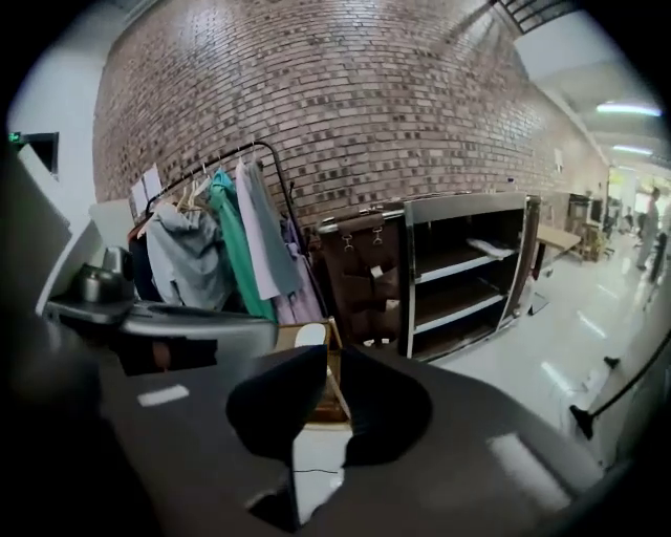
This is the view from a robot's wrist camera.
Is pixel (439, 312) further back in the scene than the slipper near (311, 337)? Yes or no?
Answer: Yes
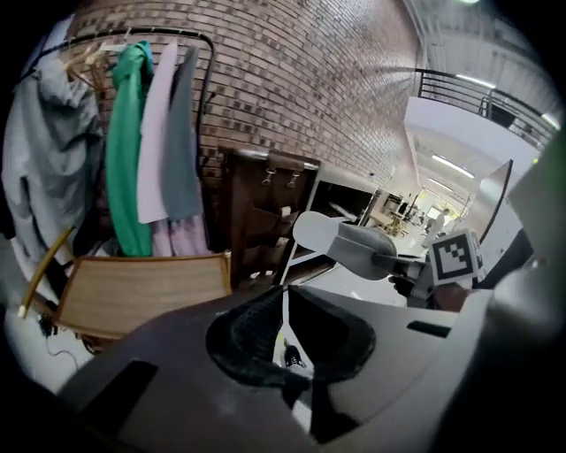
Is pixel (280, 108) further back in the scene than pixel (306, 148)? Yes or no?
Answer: No
